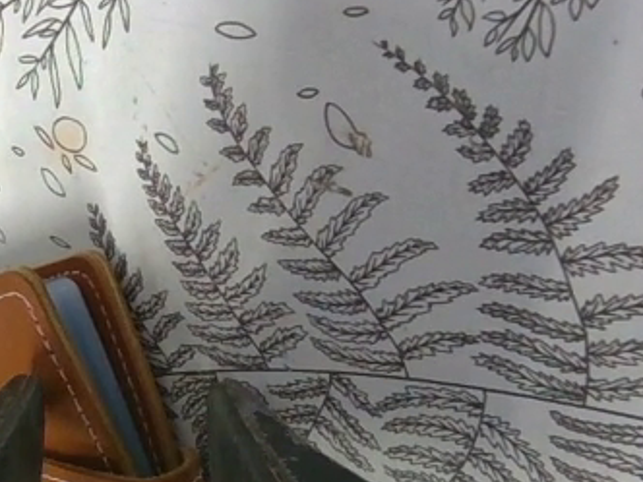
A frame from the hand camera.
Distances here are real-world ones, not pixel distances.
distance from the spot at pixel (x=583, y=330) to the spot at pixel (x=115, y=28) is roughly 3.4 in
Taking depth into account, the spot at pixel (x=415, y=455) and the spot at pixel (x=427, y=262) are 1.3 in apart.
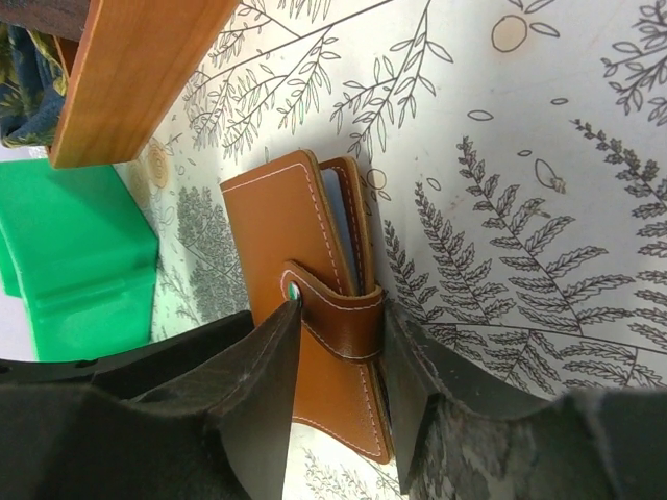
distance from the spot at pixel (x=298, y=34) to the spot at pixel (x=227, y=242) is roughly 4.3 in
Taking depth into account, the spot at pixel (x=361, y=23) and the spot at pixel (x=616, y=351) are 4.4 in apart.
